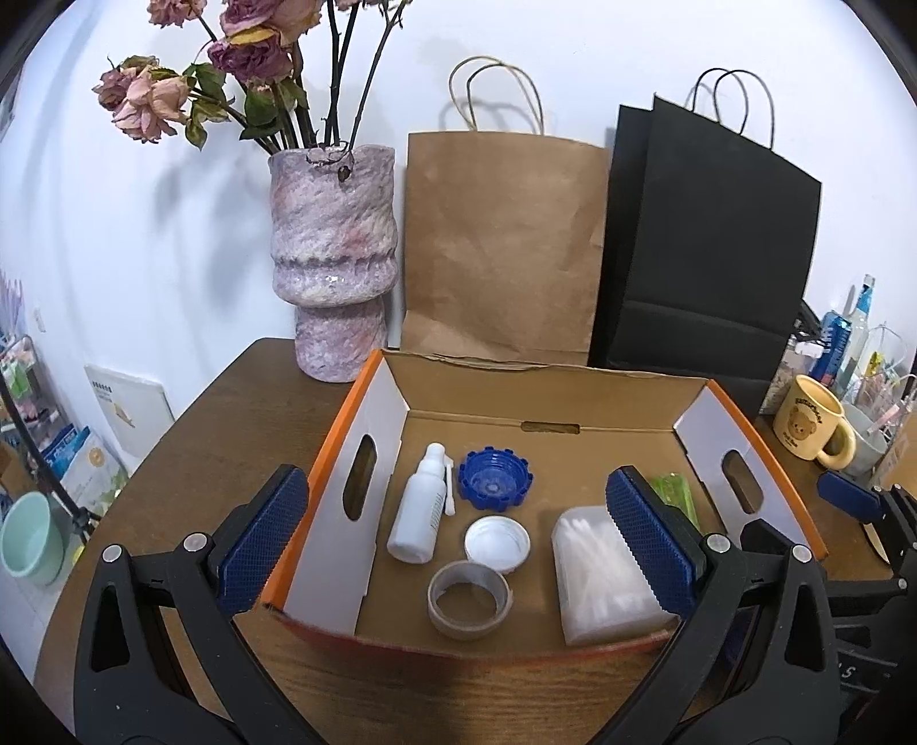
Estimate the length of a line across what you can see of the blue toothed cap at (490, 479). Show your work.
Actual size ≈ 5.3 cm
Edge pixels: (457, 474), (530, 485)
Size in pixels = sqrt((530 - 457)^2 + (485 - 474)^2) = 74 px
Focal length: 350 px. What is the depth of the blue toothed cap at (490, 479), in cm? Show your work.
Distance = focal length * actual size / size in pixels = 350 * 5.3 / 74 = 25.1 cm
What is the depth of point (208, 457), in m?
0.249
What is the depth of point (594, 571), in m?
0.162
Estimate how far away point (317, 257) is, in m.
0.275
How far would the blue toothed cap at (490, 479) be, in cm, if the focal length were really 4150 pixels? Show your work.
Distance = focal length * actual size / size in pixels = 4150 * 5.3 / 74 = 297.2 cm
